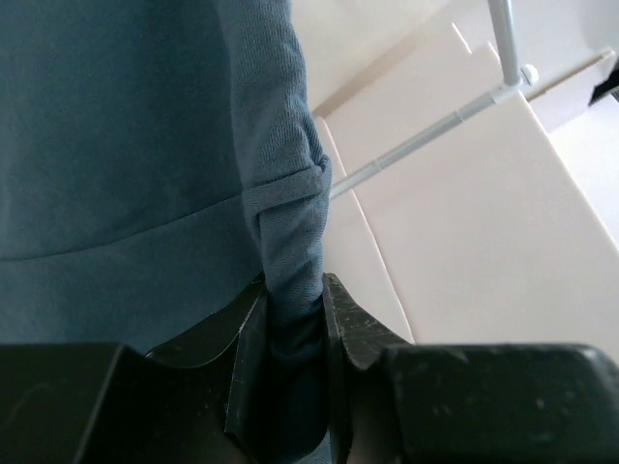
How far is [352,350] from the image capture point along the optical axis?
0.034m

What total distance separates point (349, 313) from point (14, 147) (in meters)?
0.164

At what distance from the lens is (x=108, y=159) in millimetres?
160

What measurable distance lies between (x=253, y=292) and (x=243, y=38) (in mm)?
76

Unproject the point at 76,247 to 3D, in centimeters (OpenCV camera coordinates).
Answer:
(-10.4, 0.5, 16.5)

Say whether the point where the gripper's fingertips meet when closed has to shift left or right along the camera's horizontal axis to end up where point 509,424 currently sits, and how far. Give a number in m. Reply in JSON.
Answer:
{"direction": "right", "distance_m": 0.021}

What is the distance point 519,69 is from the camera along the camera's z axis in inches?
19.70

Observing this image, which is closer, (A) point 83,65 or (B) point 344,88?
(A) point 83,65

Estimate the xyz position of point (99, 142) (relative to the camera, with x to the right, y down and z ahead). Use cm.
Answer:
(-9.0, -4.0, 15.9)

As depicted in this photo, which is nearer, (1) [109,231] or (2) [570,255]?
(1) [109,231]

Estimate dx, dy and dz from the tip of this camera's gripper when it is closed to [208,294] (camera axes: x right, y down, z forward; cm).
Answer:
(-3.7, 0.8, 0.8)

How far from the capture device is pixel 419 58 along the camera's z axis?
0.788 metres

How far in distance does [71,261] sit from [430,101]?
0.761m

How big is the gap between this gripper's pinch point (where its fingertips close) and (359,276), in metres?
0.706

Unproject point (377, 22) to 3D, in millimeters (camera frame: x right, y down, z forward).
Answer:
(123, -404, 706)

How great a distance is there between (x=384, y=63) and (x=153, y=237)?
790 millimetres

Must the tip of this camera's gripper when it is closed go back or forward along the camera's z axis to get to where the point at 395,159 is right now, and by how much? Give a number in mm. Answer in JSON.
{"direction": "forward", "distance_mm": 502}

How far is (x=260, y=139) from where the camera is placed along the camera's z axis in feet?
0.363

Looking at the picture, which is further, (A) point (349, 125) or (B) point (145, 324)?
(A) point (349, 125)

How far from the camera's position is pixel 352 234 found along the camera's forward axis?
854 mm

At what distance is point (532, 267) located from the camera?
0.677 meters

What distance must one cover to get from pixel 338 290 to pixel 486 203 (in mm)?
687

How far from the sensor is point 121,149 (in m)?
0.159

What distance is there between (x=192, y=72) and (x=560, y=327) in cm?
73.2

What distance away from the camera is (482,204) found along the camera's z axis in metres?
0.723

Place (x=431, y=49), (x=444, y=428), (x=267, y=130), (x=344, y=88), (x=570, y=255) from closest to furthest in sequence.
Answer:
(x=444, y=428) → (x=267, y=130) → (x=570, y=255) → (x=431, y=49) → (x=344, y=88)

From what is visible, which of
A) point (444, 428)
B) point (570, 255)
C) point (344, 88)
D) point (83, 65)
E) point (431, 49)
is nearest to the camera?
point (444, 428)
